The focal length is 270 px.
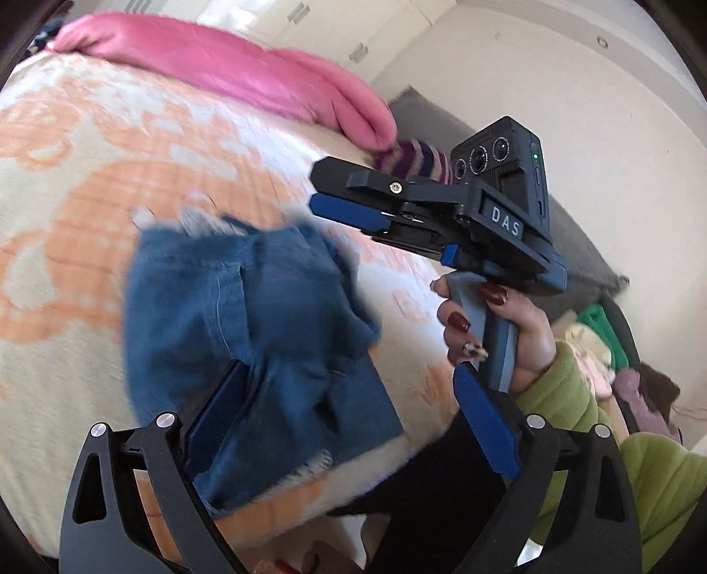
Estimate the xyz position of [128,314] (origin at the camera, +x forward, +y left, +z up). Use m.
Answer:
(0.127, 0.139, -0.015)

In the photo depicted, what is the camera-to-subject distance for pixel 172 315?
136 mm

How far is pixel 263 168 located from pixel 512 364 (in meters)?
0.426

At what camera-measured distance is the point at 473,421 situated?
0.087m

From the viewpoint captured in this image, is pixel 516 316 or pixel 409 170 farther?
pixel 409 170

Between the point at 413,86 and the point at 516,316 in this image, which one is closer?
the point at 516,316

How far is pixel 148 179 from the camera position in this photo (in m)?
0.209

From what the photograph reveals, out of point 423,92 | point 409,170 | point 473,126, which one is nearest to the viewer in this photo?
point 409,170

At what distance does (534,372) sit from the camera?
0.175 m

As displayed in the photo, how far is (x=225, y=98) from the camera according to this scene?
0.560 metres

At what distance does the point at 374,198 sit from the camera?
0.127 m

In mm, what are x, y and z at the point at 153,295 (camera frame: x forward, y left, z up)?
(136, 123, -3)

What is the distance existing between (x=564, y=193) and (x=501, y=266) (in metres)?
1.685

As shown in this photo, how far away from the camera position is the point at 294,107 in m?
0.791

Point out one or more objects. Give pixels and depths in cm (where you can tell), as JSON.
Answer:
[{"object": "cream blanket", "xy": [80, 186]}, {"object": "green sleeve", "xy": [575, 406]}, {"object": "pink pillow", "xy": [248, 75], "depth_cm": 58.1}]

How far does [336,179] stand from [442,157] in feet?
4.449

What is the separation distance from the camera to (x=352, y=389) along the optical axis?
20.9 centimetres

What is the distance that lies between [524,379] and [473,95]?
2310mm
